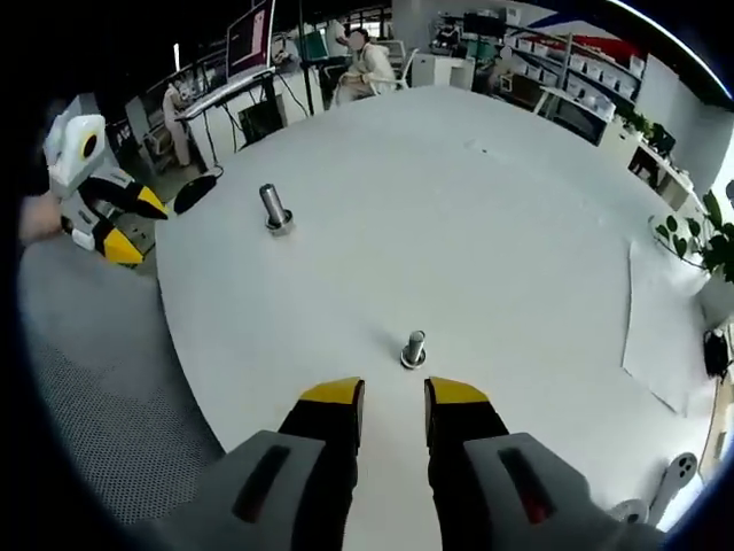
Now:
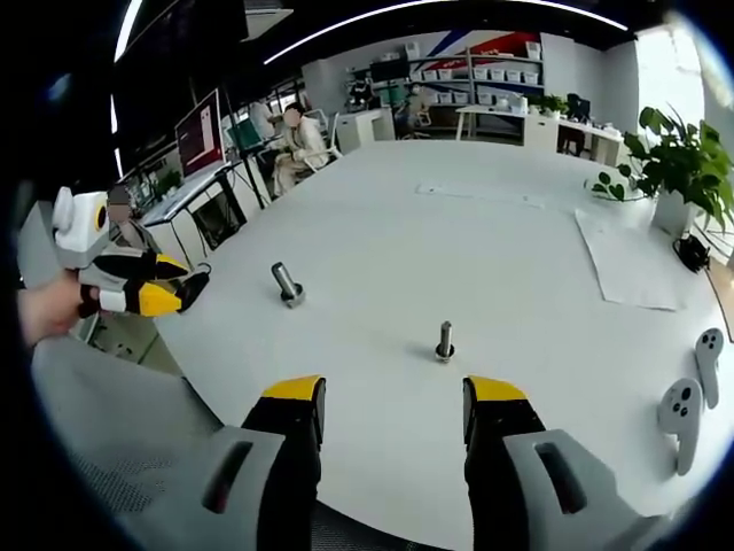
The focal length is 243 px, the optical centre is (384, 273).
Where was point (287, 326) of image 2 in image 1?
[265, 258]
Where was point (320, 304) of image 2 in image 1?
[305, 242]
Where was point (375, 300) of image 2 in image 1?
[365, 258]
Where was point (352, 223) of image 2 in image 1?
[381, 159]
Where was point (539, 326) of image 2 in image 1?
[538, 371]
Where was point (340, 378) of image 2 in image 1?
[289, 338]
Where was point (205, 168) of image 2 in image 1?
[248, 70]
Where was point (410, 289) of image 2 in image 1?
[409, 260]
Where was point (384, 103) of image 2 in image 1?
[470, 56]
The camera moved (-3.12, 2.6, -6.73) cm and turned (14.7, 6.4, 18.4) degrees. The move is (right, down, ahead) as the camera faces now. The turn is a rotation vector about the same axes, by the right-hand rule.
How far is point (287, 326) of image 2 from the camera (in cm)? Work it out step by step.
Same point in image 1: (265, 258)
Lens distortion: too large to triangulate
Depth ≈ 30.7 cm
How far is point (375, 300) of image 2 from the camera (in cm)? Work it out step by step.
Same point in image 1: (365, 258)
Lens distortion: small
Corrected for the turn = (365, 258) rotated by (-14.7, -6.4, -18.4) degrees = (343, 332)
Disparity in x = 343 - 375 = -32 px
Pixels from centre = 343 - 384 = -41 px
Depth = (focal length * move right - pixels from centre * move ahead) / disparity = (243 * (-3.12) - (-41) * (-6.73)) / (-32) = (-758.16 - 275.93) / (-32) = -1034.09 / (-32) = 32.3 cm
